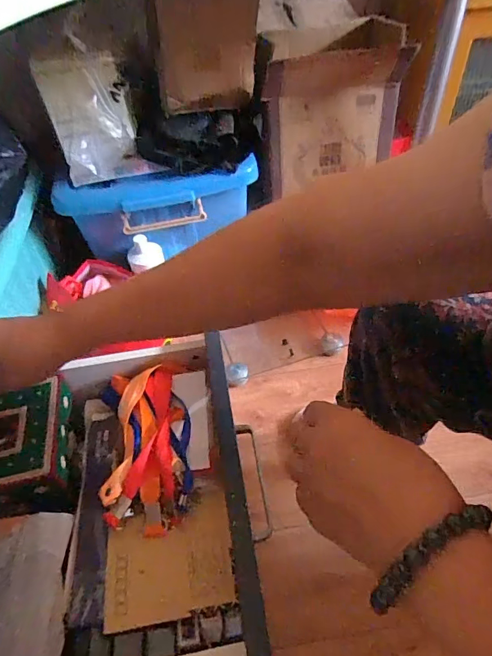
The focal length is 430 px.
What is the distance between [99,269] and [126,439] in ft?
2.02

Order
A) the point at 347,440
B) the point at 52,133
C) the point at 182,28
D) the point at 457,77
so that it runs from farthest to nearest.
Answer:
the point at 457,77 > the point at 52,133 > the point at 182,28 > the point at 347,440

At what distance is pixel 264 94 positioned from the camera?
837 millimetres

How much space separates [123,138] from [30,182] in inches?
8.04

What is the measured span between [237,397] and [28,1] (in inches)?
28.63

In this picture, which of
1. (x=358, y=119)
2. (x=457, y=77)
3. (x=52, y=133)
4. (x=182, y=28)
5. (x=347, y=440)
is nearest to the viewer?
(x=347, y=440)

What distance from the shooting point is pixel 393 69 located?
83.4 centimetres

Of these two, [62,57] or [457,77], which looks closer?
[62,57]

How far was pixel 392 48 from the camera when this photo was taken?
788 millimetres

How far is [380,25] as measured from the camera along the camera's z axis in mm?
901

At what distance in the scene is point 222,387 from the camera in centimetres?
48.2

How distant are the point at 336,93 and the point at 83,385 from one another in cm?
73.3

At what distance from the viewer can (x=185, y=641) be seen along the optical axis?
0.38 m

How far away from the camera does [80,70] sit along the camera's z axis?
0.76m

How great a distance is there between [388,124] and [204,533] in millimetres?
915

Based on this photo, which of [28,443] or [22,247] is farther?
[22,247]

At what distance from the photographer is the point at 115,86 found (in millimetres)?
806

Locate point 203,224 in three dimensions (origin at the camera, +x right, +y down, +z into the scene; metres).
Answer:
(-0.092, -0.226, 0.935)

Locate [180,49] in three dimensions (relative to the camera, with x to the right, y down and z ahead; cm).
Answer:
(-11.7, -49.7, 76.8)

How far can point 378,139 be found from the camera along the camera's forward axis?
96.5 centimetres

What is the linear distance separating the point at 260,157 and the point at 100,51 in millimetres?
352

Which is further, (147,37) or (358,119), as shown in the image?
(358,119)

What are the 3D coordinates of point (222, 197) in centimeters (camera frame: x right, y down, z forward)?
(-5.0, -27.3, 90.0)
